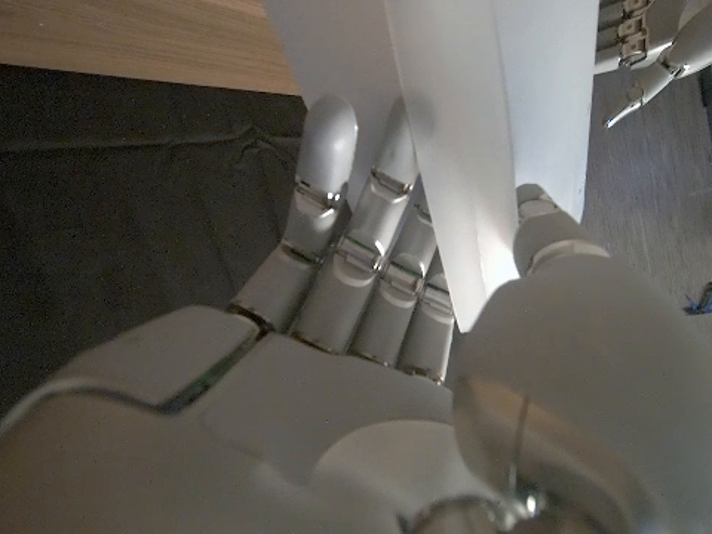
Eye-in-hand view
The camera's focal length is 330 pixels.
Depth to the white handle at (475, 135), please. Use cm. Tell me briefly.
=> The estimated depth of the white handle at (475, 135) from the camera is 9.2 centimeters.
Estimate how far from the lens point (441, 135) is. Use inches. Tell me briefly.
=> The depth of point (441, 135) is 3.8 inches.
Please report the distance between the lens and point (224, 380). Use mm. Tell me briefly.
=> The depth of point (224, 380) is 69 millimeters.
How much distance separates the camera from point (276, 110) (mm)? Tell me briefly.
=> Point (276, 110) lies at roughly 495 millimeters from the camera.
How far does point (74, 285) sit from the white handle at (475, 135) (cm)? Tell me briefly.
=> From the white handle at (475, 135) to point (74, 285) it is 56.4 centimeters.
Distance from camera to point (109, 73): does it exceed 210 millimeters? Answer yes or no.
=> Yes
